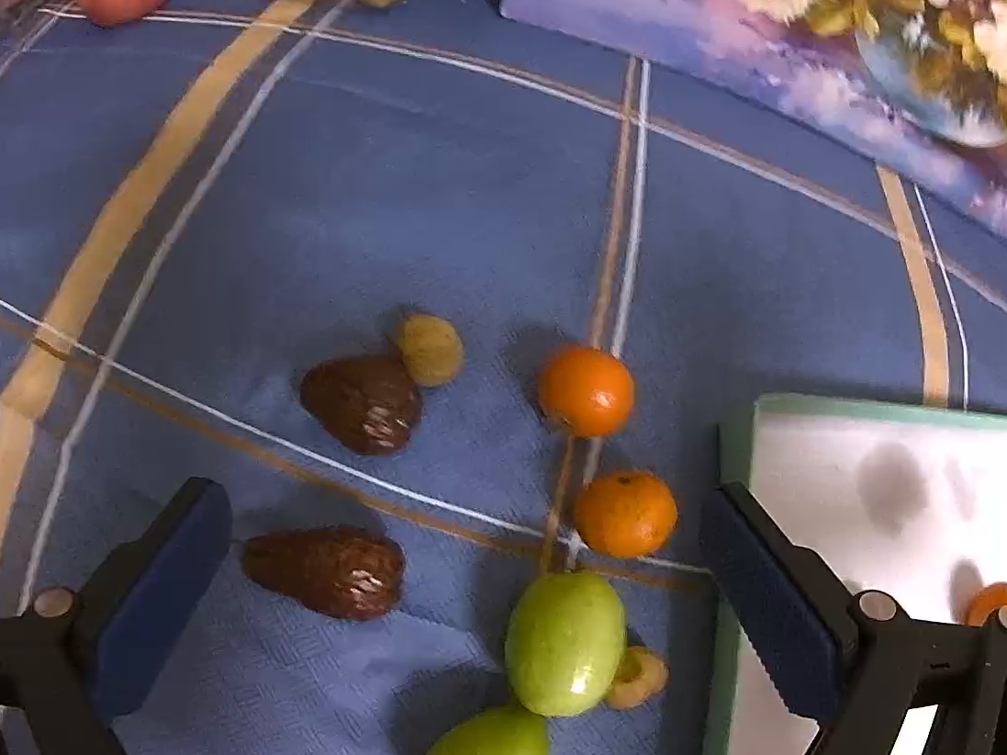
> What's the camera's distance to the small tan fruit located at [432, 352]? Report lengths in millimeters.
204 mm.
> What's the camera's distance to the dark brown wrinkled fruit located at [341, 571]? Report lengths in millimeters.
159 mm.
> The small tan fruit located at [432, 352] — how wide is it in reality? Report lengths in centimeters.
2.2 cm.
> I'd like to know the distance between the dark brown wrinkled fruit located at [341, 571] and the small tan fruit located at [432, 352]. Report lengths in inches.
3.3 in.
